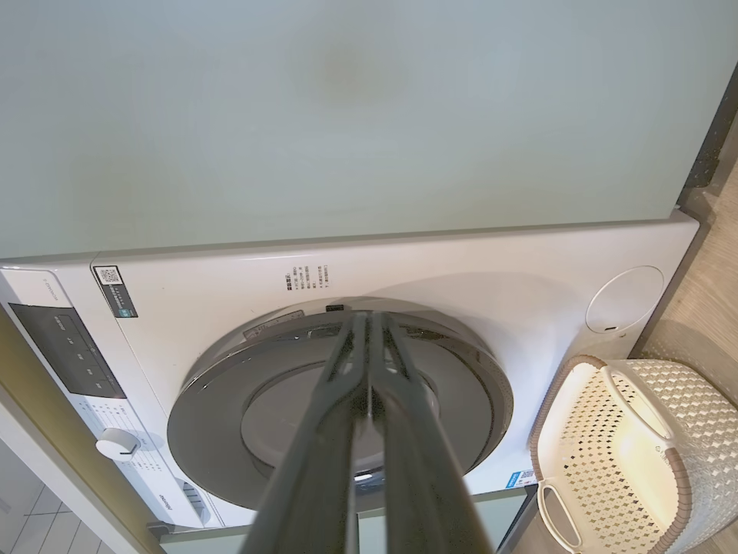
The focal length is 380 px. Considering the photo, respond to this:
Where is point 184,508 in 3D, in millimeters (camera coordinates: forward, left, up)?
(650, 323, -407)

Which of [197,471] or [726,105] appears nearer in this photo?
[726,105]

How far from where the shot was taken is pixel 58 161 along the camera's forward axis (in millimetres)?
307

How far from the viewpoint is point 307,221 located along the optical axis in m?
0.37

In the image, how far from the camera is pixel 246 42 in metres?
0.28

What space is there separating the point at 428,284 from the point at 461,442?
11.31 inches

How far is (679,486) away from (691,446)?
43mm

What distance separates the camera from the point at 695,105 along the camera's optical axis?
35.6 centimetres

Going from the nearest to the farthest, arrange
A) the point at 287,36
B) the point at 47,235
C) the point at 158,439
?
1. the point at 287,36
2. the point at 47,235
3. the point at 158,439

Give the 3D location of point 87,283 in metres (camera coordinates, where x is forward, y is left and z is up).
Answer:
(0.373, 0.283, -0.007)

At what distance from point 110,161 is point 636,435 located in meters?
0.77

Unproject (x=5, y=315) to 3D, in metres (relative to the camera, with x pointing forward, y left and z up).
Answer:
(0.399, 0.398, -0.042)

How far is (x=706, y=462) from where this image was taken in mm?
359

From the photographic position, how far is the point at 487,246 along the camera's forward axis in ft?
1.35

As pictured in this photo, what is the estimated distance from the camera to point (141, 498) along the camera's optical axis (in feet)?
2.17

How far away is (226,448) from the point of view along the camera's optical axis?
0.51 metres

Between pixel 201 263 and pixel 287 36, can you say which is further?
pixel 201 263

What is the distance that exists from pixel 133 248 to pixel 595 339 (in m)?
0.58

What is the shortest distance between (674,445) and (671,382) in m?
0.11

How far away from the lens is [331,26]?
284 mm

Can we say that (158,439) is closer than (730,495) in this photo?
No

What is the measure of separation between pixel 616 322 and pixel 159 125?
586 millimetres

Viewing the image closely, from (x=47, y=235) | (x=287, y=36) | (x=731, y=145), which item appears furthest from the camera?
(x=731, y=145)
